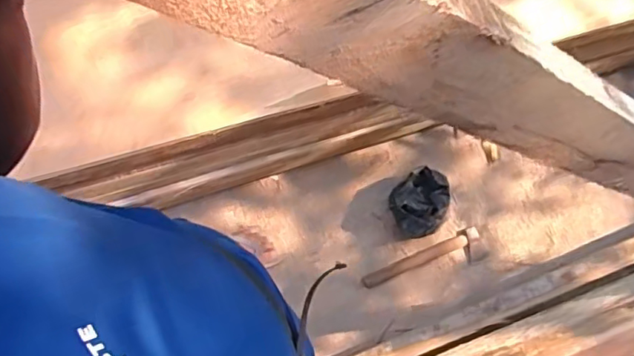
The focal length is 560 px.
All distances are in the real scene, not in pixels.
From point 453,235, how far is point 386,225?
0.601ft

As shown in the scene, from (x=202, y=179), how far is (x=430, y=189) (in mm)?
587

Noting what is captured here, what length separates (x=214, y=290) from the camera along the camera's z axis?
382 mm

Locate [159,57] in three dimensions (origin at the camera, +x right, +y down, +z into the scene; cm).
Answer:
(-32.6, -25.0, 115.4)

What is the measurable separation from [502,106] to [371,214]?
1207 mm

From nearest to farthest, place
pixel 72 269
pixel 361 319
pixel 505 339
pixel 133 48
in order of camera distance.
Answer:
pixel 72 269 < pixel 133 48 < pixel 505 339 < pixel 361 319

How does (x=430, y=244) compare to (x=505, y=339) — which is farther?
(x=430, y=244)

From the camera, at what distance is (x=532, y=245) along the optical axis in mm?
1507

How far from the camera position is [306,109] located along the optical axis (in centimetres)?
109.8

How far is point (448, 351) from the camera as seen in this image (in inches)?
51.77

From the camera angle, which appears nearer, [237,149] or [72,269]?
[72,269]

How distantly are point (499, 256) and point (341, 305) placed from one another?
0.44 metres

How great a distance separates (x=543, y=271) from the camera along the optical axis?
142.8cm

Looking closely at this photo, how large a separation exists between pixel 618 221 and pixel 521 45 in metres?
1.44

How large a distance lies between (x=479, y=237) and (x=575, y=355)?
37.5 centimetres

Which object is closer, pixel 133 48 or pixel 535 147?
pixel 535 147

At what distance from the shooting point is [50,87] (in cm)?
109.0

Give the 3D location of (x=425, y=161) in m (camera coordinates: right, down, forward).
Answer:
(0.301, -0.046, 1.539)

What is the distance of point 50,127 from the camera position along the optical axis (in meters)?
1.07

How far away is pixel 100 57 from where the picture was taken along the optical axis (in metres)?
1.14

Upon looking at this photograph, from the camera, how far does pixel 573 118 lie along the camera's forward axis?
35.3cm

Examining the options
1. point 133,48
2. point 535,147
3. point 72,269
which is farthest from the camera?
point 133,48

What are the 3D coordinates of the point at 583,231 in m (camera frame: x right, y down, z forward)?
(0.726, 0.147, 1.518)
